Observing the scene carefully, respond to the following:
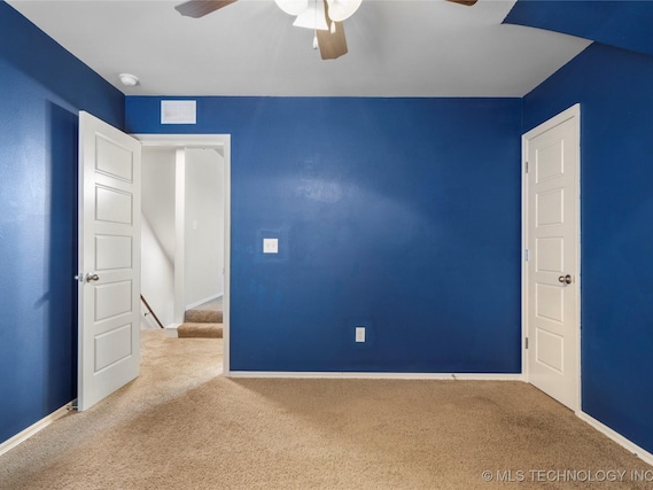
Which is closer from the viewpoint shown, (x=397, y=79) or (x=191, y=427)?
(x=191, y=427)

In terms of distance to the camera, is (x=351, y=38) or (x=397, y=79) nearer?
(x=351, y=38)

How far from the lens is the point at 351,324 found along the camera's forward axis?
306 cm

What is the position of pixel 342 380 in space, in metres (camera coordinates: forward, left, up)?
(2.98, -0.14, -1.16)

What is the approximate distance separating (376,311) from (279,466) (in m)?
1.55

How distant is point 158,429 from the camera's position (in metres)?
2.14

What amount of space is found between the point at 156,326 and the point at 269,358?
9.05ft

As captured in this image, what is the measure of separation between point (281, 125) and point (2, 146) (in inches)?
74.3

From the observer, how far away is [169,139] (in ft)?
10.1

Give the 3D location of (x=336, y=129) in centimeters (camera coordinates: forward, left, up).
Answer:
(307, -9, 103)

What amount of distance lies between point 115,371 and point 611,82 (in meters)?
3.94

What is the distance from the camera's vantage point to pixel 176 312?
458cm

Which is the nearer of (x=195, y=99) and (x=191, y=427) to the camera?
(x=191, y=427)

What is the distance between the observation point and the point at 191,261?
4.88 metres

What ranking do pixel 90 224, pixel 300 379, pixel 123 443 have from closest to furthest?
pixel 123 443, pixel 90 224, pixel 300 379

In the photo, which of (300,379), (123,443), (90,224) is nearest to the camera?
(123,443)

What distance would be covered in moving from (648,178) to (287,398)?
8.67 feet

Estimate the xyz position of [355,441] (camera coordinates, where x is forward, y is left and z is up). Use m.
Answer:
(2.02, -0.17, -1.14)

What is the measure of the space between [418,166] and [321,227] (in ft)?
3.32

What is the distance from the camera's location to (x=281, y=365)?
305cm

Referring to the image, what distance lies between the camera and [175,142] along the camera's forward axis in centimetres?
310

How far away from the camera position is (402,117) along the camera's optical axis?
10.1ft

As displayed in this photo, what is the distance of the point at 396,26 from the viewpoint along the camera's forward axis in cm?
207
